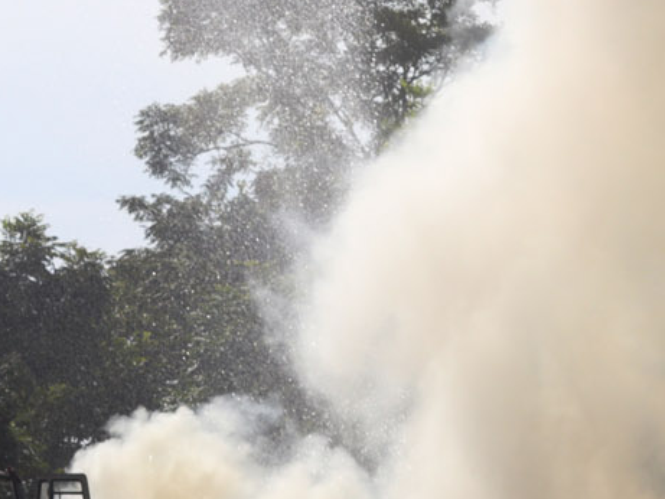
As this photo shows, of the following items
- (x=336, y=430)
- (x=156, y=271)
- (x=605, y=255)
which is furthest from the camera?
(x=156, y=271)

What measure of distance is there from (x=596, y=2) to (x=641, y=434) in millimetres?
7920

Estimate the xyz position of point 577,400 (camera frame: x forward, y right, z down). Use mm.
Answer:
(36839, 4469, 2751)

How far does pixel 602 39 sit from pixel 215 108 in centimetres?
2386

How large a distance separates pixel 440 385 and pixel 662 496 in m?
4.62

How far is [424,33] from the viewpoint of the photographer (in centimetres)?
5651

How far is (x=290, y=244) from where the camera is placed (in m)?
53.9

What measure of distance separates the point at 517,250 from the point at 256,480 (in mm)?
6923

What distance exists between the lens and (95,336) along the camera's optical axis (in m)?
53.8

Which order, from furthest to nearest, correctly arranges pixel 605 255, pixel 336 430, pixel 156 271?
pixel 156 271 → pixel 336 430 → pixel 605 255

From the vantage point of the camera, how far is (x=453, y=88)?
4173cm

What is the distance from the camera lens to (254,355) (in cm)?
4958

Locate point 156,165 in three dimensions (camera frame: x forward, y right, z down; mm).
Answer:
(60222, -5144, -2480)

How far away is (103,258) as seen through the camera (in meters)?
55.2

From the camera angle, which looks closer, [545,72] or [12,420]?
[545,72]

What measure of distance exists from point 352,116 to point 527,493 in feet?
70.8

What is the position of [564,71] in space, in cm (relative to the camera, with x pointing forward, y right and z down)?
(3727, 428, -329)

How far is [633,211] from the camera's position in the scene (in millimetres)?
36684

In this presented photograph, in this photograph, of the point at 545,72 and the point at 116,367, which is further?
the point at 116,367

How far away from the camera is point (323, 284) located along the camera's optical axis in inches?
1658

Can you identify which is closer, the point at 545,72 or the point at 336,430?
the point at 545,72

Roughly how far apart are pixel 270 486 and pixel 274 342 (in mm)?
10337

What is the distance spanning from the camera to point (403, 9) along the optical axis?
188ft
